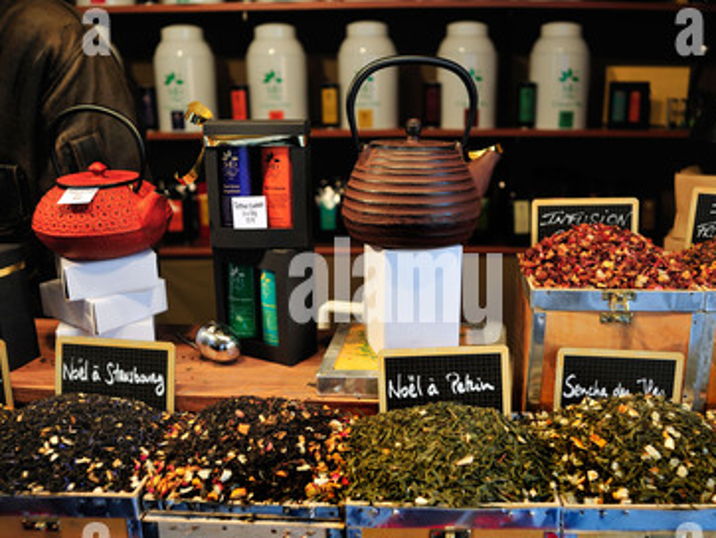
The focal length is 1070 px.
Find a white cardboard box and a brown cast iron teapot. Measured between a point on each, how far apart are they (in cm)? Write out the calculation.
White cardboard box: pixel (103, 307), depth ~ 141.7 cm
Brown cast iron teapot: pixel (414, 179), depth ~ 131.6 cm
Gap in the image plane ~ 43.7 cm
Depth gap = 141.7 - 131.6 = 10.1 cm
Straight-line distance = sqrt(gap in the image plane**2 + depth gap**2) = sqrt(43.7**2 + 10.1**2) = 44.9 cm
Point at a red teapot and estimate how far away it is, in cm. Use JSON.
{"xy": [101, 206], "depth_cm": 138.2}
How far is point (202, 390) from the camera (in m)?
1.405
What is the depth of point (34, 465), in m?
1.202
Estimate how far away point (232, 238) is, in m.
1.475
